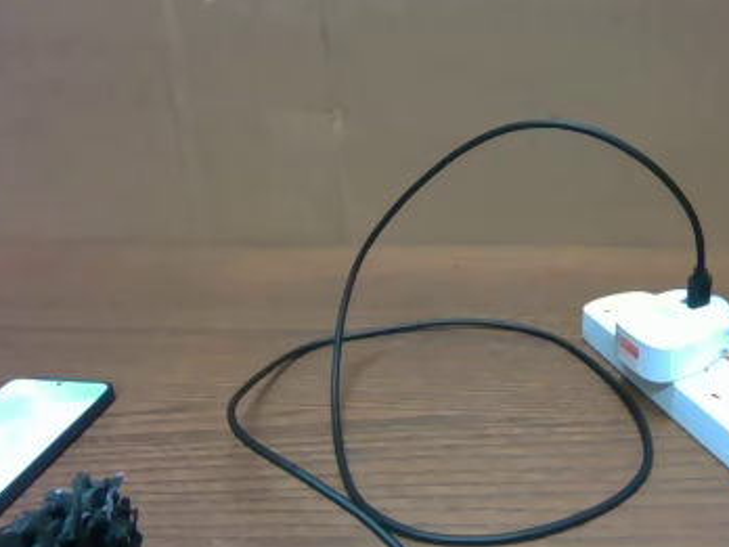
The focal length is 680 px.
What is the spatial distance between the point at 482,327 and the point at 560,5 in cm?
26.5

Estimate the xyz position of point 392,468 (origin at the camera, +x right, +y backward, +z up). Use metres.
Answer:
(0.017, -0.367, -0.105)

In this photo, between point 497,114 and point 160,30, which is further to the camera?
point 160,30

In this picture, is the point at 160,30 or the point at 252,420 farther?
the point at 160,30

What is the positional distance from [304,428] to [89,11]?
1.397 feet

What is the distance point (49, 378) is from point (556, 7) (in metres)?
0.458

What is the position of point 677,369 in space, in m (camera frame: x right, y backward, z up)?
(0.175, -0.356, -0.054)

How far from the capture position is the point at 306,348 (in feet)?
1.600

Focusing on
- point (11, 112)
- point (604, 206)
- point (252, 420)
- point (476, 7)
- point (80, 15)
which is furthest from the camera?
point (11, 112)

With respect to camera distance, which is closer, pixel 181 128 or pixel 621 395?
pixel 621 395

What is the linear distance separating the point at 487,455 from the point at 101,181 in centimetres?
48.6

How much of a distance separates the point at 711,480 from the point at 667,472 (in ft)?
0.073

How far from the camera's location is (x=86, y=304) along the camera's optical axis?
59.1cm

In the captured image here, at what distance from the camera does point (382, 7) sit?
55.8cm

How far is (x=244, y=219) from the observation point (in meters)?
0.672

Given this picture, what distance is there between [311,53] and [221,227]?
7.56 inches

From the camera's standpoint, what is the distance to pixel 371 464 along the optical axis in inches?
14.68

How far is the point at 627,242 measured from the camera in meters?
0.591

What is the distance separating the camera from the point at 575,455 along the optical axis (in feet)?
1.170

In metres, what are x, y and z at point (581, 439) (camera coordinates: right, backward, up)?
(0.122, -0.368, -0.093)

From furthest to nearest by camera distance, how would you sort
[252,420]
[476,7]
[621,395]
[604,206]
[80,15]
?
[80,15] > [604,206] > [476,7] > [252,420] > [621,395]

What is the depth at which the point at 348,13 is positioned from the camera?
566mm

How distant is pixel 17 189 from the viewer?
716 millimetres
